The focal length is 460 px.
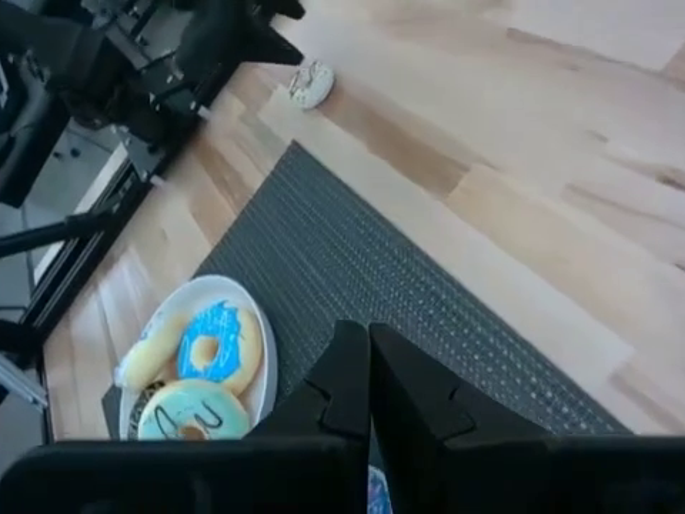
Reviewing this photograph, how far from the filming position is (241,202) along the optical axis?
0.472 meters

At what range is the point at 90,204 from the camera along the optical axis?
69.2cm

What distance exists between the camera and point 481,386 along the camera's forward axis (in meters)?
0.270

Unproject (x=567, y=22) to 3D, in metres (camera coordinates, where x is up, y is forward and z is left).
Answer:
(0.158, 0.318, -0.151)

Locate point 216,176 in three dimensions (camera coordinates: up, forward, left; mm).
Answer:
(90, 517, 142)

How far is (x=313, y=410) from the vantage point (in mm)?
65

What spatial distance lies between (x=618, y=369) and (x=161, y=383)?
33.9cm

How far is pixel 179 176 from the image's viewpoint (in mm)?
571

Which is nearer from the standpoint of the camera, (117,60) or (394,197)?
(394,197)

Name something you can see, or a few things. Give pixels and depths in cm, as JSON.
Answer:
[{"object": "blue donut", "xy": [211, 344], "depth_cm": 37.5}, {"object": "pale green donut", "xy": [193, 414], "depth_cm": 32.8}]

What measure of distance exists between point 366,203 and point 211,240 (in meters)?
0.192

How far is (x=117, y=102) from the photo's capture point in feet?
1.730

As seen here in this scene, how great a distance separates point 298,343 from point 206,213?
21.6 cm

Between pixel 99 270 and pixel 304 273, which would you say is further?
pixel 99 270

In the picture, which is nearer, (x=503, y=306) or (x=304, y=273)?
(x=503, y=306)

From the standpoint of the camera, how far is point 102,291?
59.2cm

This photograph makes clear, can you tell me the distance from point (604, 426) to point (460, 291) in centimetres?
10.6

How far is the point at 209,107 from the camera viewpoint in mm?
582
